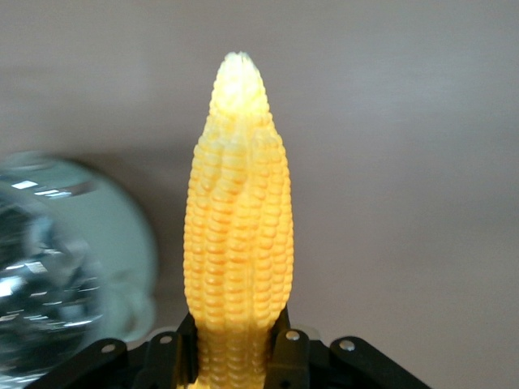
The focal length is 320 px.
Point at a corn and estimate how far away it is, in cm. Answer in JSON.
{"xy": [237, 235], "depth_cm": 10.9}
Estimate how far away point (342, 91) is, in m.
0.359
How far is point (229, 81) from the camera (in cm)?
11.7
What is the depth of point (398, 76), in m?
0.351
